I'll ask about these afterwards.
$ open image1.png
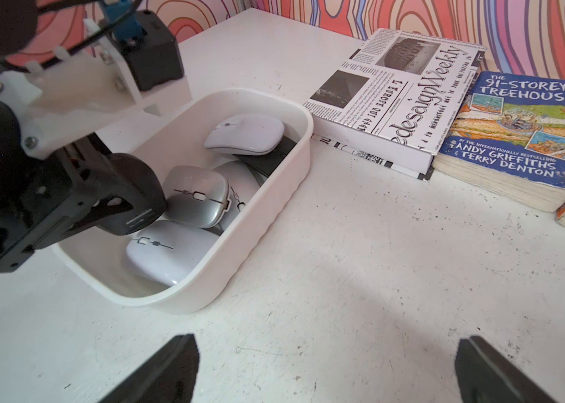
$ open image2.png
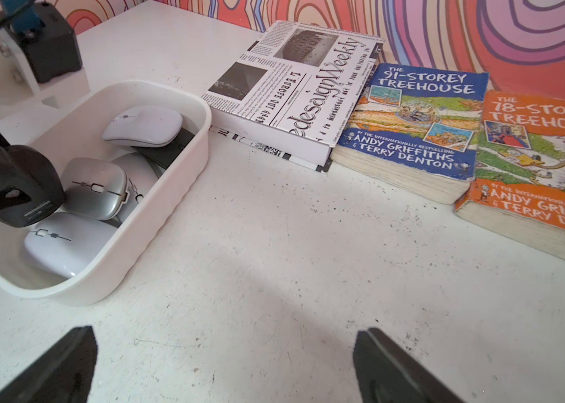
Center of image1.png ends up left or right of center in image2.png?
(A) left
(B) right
A
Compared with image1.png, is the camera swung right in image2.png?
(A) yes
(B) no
A
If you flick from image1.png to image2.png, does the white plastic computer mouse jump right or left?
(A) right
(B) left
B
